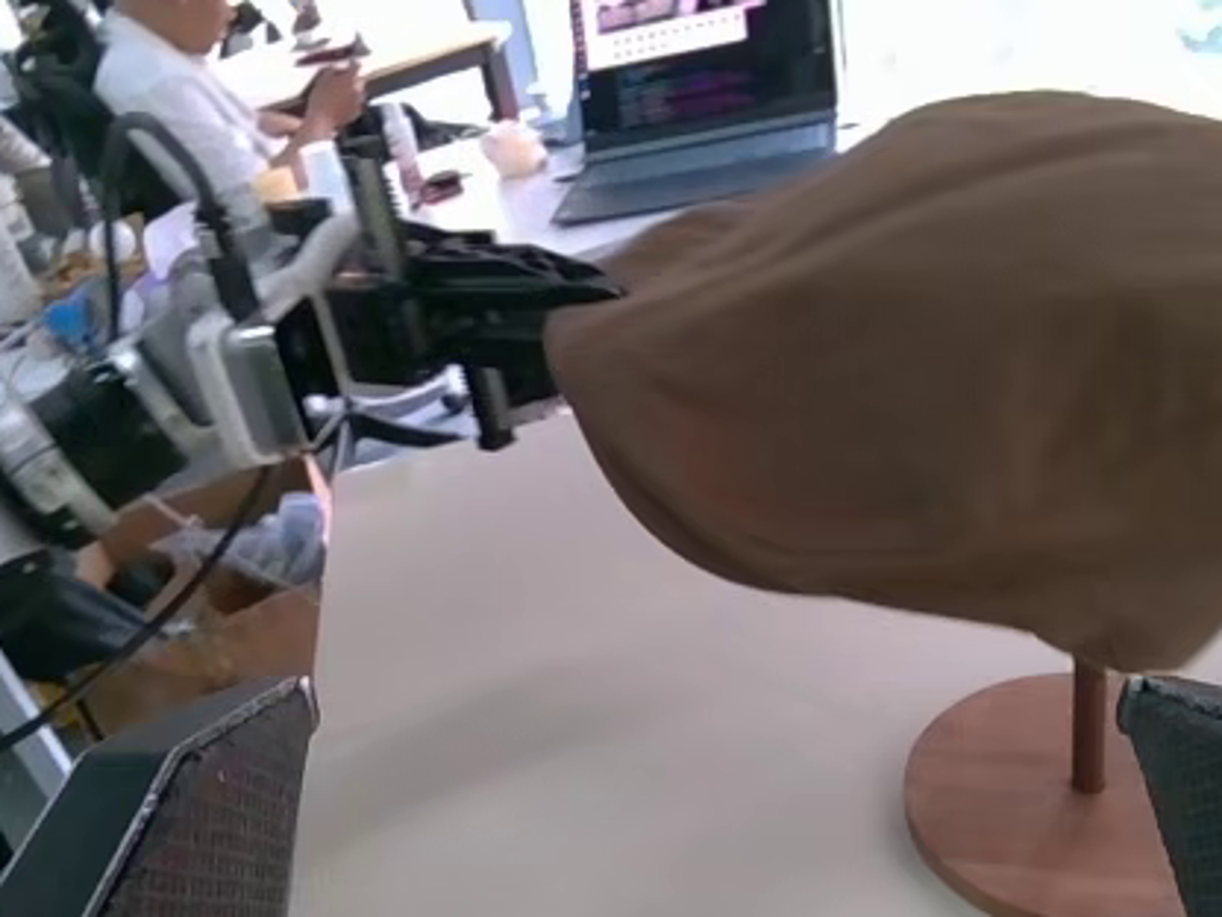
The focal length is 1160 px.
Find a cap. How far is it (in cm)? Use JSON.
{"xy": [1053, 362], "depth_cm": 26.8}
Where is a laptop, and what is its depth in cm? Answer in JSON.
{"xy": [706, 54], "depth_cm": 129.9}
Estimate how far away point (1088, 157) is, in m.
0.27
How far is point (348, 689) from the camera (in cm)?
63.2
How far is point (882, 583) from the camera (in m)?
0.31
